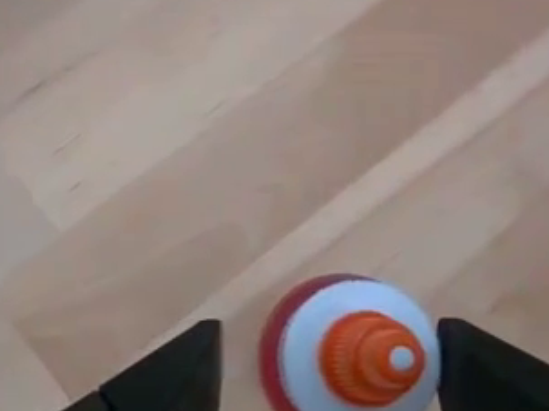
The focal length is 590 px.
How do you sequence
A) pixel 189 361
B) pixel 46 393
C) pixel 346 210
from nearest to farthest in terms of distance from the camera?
pixel 189 361, pixel 46 393, pixel 346 210

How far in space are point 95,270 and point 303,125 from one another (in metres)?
0.085

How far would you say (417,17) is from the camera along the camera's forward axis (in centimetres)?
22.0

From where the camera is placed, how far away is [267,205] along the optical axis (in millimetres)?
197

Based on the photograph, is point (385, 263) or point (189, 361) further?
point (385, 263)

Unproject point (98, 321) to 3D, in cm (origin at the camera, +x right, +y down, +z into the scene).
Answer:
(-5.6, 3.7, 18.3)

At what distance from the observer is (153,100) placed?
203mm

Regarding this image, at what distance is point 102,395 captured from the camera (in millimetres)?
71

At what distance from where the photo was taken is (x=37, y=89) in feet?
0.661

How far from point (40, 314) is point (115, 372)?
1.18 inches

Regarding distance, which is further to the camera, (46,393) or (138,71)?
(138,71)

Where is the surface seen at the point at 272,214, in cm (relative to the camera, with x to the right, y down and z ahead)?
(-0.1, 0.3, 19.6)

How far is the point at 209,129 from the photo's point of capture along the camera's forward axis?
202 mm

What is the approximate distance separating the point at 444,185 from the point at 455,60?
0.157 ft

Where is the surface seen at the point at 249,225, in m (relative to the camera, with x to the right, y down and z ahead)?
(-0.008, 0.007, 0.194)

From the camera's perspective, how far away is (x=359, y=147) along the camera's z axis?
8.05 inches

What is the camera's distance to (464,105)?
212 millimetres

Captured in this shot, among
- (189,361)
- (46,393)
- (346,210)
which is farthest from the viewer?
(346,210)

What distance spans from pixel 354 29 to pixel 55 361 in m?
0.152

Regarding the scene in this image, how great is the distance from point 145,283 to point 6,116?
0.074 m

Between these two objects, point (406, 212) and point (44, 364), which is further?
point (406, 212)

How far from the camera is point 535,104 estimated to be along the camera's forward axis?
0.702ft

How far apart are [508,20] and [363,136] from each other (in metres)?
0.073
